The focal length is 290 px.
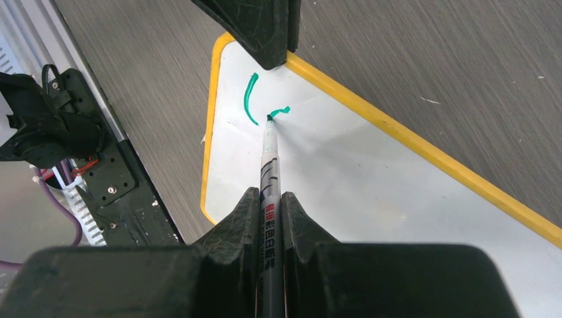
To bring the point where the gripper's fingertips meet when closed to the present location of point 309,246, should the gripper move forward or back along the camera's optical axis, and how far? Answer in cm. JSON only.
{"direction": "back", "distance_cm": 6.9}

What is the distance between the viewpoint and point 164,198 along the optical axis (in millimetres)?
405

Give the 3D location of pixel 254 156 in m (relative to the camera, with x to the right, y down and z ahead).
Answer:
(-0.017, -0.004, 0.213)

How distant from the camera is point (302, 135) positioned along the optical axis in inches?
6.85

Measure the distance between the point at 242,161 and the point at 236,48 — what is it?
0.094m

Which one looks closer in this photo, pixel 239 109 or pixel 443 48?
pixel 239 109

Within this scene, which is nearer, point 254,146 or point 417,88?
point 254,146

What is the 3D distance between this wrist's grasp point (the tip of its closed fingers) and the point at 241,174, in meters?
0.095

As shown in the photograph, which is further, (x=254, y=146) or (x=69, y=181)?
(x=69, y=181)

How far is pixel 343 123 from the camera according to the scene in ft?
0.495

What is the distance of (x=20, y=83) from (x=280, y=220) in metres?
0.338

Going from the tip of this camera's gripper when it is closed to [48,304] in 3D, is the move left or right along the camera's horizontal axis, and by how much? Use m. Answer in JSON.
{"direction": "left", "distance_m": 0.022}

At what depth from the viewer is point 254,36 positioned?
13.1cm

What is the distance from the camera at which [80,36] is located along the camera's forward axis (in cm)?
42.0

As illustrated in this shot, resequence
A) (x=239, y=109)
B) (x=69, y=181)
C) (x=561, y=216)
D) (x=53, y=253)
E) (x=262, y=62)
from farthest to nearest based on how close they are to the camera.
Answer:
(x=69, y=181), (x=561, y=216), (x=239, y=109), (x=262, y=62), (x=53, y=253)

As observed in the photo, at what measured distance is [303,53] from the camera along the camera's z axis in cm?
37.1

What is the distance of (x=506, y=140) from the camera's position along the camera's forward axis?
338mm

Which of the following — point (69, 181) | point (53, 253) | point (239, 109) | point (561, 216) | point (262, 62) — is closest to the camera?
point (53, 253)

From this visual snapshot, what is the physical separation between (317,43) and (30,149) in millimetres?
345

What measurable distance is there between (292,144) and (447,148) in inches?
10.14

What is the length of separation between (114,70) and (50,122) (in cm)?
14.1

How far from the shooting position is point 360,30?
359mm

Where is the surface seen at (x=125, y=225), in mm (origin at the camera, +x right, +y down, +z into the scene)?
(-219, 91, 412)

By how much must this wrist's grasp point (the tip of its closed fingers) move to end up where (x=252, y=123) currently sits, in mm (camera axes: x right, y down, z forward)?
(-14, -44, 40)

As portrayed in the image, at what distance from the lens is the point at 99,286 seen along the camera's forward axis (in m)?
0.032

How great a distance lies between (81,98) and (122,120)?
6.7 cm

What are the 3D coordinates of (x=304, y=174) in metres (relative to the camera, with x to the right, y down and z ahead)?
(0.019, 0.008, 0.200)
